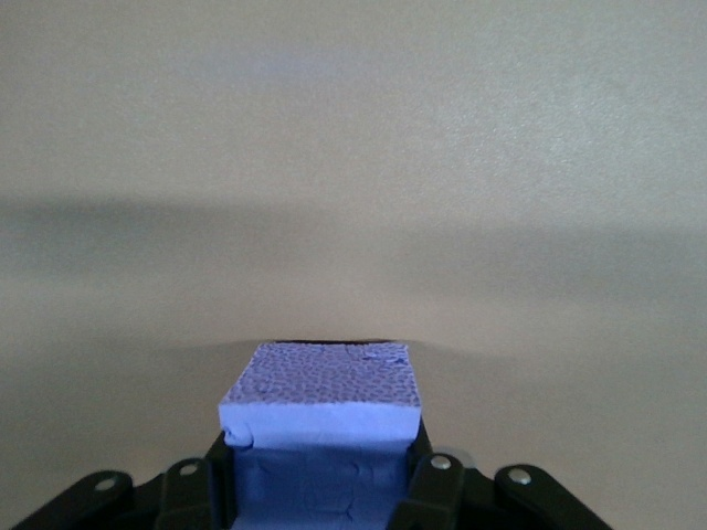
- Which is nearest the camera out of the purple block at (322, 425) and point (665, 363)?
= purple block at (322, 425)
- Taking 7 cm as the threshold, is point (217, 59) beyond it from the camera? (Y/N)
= Y.
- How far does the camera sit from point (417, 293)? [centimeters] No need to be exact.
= 18
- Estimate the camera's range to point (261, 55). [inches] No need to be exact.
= 6
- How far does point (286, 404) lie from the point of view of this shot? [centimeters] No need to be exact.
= 12
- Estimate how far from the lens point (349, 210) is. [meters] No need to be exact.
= 0.17
